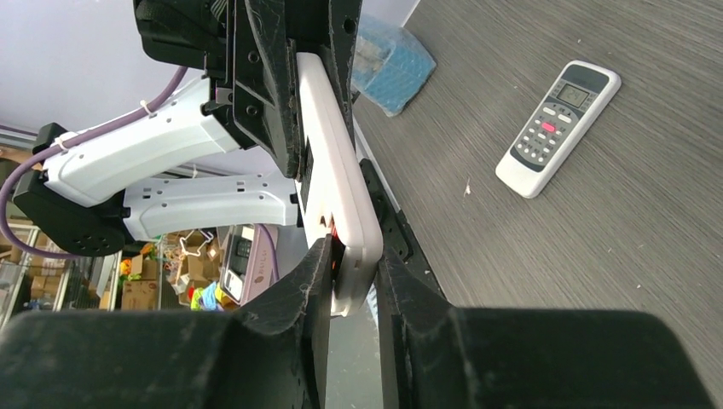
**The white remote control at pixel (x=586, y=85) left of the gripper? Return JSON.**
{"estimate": false}

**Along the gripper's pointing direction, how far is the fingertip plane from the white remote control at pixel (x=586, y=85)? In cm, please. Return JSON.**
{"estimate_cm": 21.7}

